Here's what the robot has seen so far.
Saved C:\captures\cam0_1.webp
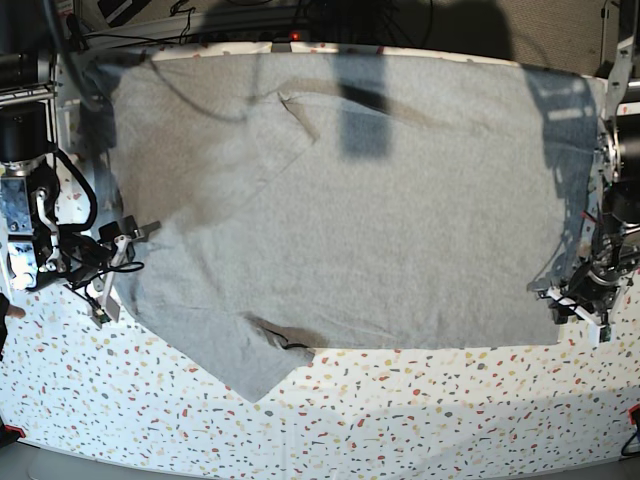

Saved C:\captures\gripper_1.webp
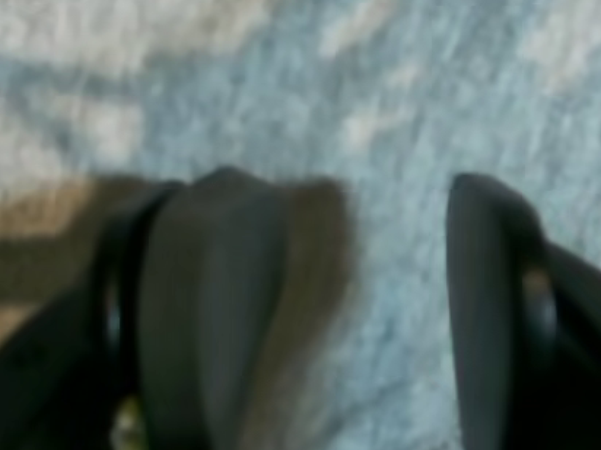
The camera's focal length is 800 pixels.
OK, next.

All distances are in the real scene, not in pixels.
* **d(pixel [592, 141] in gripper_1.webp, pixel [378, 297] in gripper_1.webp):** 1.7 in.
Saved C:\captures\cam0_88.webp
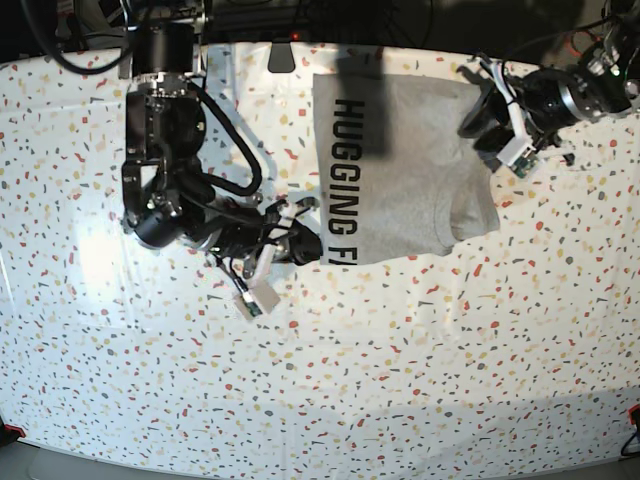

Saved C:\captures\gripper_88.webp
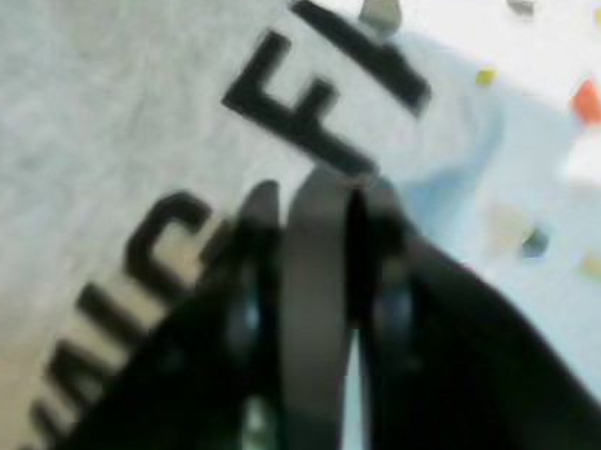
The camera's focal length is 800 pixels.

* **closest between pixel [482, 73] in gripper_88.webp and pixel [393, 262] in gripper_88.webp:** Pixel [393, 262] in gripper_88.webp.
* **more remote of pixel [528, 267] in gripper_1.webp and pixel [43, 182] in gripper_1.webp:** Pixel [43, 182] in gripper_1.webp.
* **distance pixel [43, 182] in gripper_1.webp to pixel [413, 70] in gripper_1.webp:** 2.4 in.
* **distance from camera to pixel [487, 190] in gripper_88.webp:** 8.0 in.
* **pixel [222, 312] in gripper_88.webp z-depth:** 3.4 in.
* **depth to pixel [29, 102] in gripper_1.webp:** 4.9 in.
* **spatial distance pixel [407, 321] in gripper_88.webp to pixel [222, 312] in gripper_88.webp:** 0.8 in.
